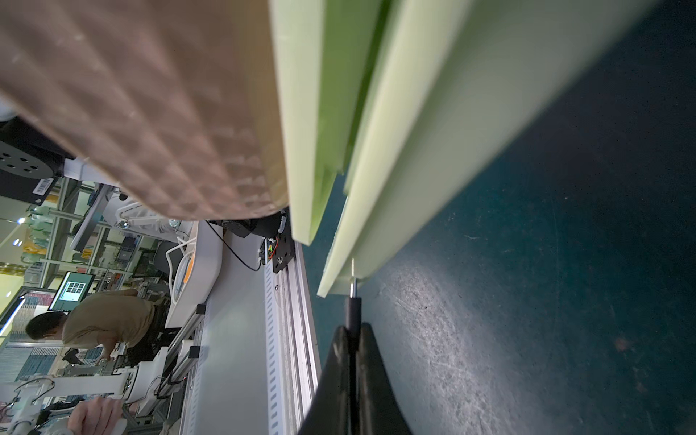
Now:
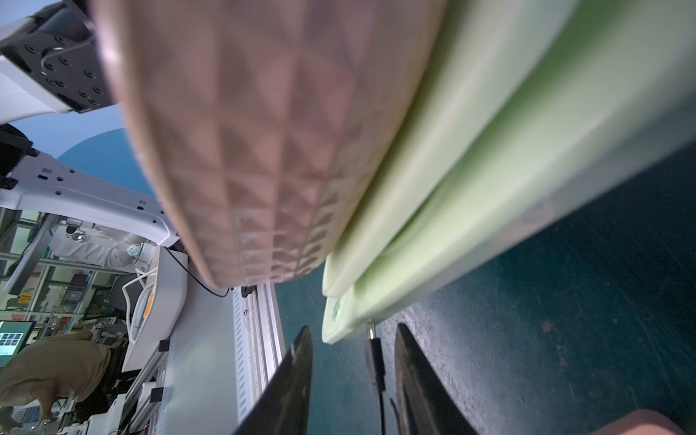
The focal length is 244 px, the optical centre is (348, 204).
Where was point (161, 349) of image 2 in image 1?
[198, 312]
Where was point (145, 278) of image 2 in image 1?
[185, 247]
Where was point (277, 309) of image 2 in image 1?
[307, 288]
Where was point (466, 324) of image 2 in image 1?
[516, 328]
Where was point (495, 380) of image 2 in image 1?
[549, 393]
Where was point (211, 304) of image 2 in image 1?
[244, 276]
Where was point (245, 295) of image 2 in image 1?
[276, 271]
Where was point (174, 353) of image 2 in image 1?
[210, 317]
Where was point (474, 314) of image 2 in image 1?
[527, 320]
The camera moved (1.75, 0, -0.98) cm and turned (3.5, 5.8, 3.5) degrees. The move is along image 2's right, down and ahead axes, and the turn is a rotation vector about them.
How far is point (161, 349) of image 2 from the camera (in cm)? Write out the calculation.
In image 1: (198, 312)
Lens distortion: small, but non-square pixels can throw off triangulation
Estimated depth ≈ 71.4 cm
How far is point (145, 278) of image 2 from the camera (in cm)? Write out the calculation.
In image 1: (185, 247)
Lens distortion: small
Corrected for the turn = (185, 247) rotated by (-3.5, -5.8, -3.5) degrees = (148, 278)
Parallax in x = 148 - 145 = 3 px, too small to triangulate
Estimated depth ≈ 88.6 cm
